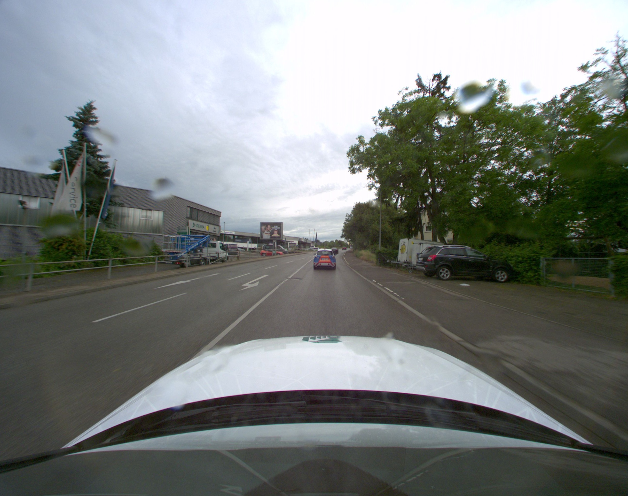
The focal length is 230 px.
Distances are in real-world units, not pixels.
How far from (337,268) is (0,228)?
2581cm

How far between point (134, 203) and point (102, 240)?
7.91 m

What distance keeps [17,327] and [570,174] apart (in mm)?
21871

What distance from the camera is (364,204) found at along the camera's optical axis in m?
43.2

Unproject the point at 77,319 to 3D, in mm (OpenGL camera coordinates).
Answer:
(-5092, -1516, -4958)

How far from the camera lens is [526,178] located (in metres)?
20.1

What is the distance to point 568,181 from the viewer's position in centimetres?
1256

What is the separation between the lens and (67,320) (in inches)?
193

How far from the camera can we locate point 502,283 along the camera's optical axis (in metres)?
10.5

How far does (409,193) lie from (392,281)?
12393 millimetres

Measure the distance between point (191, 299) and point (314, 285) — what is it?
4.45 m

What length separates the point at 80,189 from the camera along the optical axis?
1446 cm

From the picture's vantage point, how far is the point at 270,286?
30.8 feet

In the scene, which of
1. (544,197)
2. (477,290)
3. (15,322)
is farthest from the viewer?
(544,197)

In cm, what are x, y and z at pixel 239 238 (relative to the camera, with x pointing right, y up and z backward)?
(-2416, 249, -7144)

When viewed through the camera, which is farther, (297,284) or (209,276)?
(209,276)

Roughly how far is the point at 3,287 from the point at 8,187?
50.5 feet

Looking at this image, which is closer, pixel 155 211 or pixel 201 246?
pixel 201 246

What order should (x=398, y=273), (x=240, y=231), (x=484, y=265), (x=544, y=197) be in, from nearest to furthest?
(x=484, y=265), (x=398, y=273), (x=544, y=197), (x=240, y=231)

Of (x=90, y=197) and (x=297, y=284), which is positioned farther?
(x=90, y=197)

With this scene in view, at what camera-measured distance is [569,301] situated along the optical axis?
268 inches

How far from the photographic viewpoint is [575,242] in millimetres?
17817

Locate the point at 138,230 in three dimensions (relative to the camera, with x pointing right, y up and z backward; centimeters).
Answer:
(-1749, 155, -2287)
